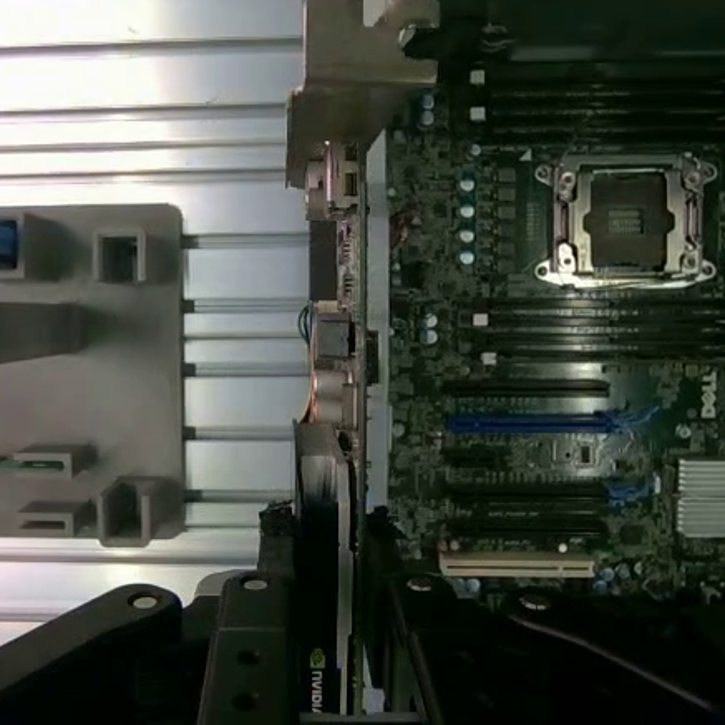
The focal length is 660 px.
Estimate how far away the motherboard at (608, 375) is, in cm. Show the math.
Actual size ~ 30.3 cm
Edge pixels: (608, 65), (608, 593)
Size in pixels = 593 - 65 = 528 px
Depth = focal length * actual size / size in pixels = 660 * 30.3 / 528 = 37.9 cm
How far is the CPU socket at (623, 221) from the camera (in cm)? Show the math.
Actual size ~ 8.2 cm
Edge pixels: (554, 221), (700, 221)
Size in pixels = 700 - 554 = 146 px
Depth = focal length * actual size / size in pixels = 660 * 8.2 / 146 = 37.1 cm
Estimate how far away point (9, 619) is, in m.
0.420
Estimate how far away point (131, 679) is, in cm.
9.3
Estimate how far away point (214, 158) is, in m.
0.403
